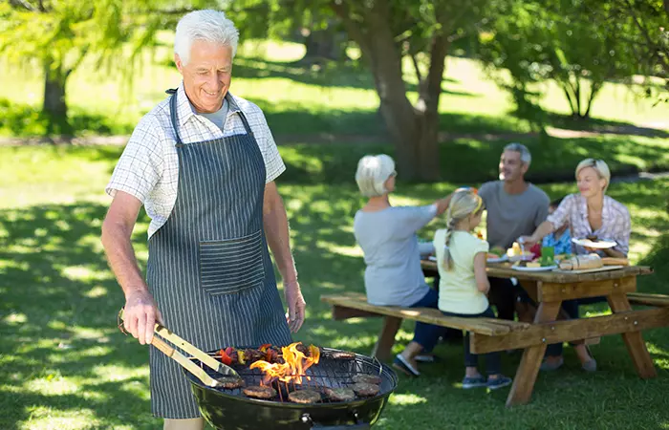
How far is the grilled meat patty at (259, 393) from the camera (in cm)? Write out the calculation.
Opposite edges: (242, 391), (276, 393)
Real size: about 10.8 cm
Size in pixels = sqrt((276 - 242)^2 + (393 - 391)^2) = 34 px
Focal length: about 960 px
Depth = focal length * real size / size in pixels = 960 * 10.8 / 34 = 304.9 cm
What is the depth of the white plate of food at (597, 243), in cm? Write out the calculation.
Opposite edges: (571, 241), (616, 245)
Real size: about 31.9 cm
Size in pixels = sqrt((616 - 571)^2 + (245 - 241)^2) = 45 px
Depth = focal length * real size / size in pixels = 960 * 31.9 / 45 = 680.5 cm
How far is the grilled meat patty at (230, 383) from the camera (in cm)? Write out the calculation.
Opposite edges: (217, 383), (244, 383)
Real size: about 8.8 cm
Size in pixels = 244 - 217 = 27 px
Depth = focal length * real size / size in pixels = 960 * 8.8 / 27 = 312.9 cm
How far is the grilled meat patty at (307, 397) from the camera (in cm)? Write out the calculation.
Opposite edges: (287, 396), (321, 396)
Real size: about 10.4 cm
Size in pixels = 321 - 287 = 34 px
Depth = focal length * real size / size in pixels = 960 * 10.4 / 34 = 293.6 cm
